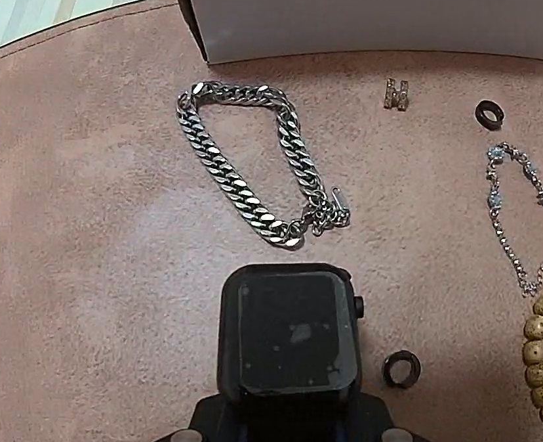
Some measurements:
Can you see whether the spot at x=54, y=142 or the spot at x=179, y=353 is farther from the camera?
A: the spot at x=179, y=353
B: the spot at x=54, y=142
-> B
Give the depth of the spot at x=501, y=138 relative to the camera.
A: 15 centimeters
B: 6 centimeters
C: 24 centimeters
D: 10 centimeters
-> A
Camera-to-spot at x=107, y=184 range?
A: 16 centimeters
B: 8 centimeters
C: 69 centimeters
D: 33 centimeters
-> A
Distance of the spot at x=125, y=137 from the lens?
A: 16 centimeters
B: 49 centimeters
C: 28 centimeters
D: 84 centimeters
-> A
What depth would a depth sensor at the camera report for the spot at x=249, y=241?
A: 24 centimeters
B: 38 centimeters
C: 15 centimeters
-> C
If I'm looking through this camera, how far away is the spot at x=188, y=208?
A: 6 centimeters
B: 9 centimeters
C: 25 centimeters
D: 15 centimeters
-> D
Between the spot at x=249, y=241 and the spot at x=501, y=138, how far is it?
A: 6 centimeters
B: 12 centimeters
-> B
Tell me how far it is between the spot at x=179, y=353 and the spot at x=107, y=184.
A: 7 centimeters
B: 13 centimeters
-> A
